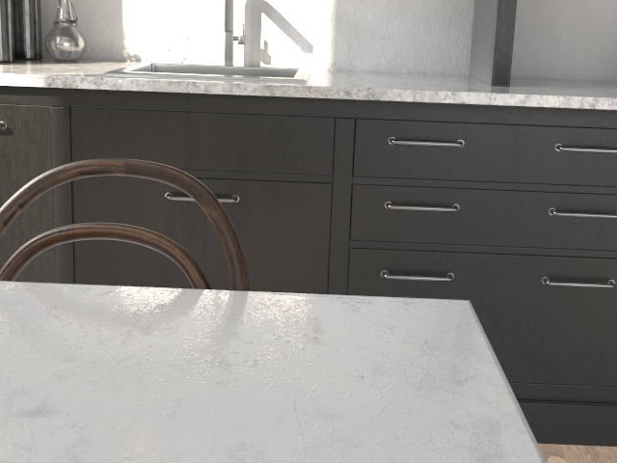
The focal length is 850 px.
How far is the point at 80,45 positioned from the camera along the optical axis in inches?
102

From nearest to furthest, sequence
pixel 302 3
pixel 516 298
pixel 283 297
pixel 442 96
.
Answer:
pixel 283 297, pixel 442 96, pixel 516 298, pixel 302 3

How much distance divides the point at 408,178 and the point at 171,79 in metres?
0.65

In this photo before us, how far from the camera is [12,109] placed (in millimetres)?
2175

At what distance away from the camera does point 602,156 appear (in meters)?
2.16

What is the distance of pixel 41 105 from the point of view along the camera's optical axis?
2.17m

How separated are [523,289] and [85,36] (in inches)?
61.7

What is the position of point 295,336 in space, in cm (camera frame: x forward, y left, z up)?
(94, 1, -11)

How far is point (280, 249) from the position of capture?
7.38 feet

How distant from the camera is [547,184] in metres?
2.18

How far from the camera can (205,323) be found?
3.18 feet

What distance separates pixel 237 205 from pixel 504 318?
769 mm

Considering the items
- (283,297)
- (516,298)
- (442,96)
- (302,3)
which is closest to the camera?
(283,297)

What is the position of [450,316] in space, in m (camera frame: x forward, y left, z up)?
(1.02, -0.17, -0.10)

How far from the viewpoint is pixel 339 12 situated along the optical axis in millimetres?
2681

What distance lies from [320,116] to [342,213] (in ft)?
0.85

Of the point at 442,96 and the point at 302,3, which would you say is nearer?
the point at 442,96

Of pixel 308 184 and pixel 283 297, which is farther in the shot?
pixel 308 184

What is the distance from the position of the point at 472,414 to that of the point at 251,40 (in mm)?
2111

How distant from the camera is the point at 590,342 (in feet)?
7.51

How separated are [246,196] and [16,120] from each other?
0.61m

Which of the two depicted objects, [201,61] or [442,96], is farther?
[201,61]

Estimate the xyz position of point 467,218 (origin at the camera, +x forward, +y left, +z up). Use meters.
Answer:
(2.21, -0.41, 0.03)
